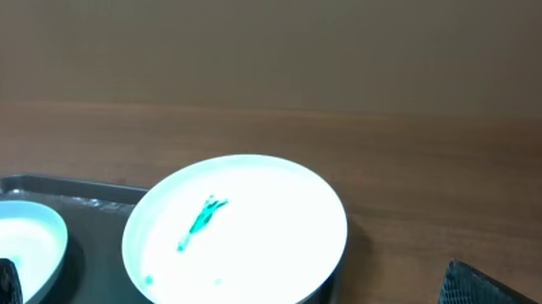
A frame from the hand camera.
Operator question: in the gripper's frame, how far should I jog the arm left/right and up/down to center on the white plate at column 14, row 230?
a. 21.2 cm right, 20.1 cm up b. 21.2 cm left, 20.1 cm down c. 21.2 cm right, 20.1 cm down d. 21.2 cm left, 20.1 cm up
b
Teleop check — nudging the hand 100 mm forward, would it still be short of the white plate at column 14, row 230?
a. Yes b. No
a
